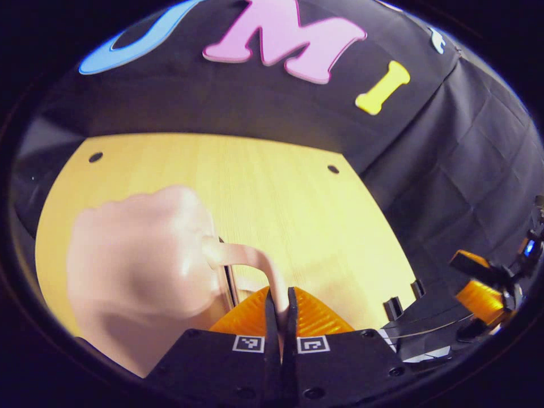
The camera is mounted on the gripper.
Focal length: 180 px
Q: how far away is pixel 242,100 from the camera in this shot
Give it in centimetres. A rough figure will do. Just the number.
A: 43
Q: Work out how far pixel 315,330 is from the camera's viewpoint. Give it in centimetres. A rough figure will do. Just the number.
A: 7
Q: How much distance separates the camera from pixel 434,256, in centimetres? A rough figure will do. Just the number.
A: 76
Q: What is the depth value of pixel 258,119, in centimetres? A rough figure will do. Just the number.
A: 51
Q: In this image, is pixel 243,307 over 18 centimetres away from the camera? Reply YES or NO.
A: NO
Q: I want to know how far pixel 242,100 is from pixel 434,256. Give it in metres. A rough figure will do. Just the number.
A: 1.37
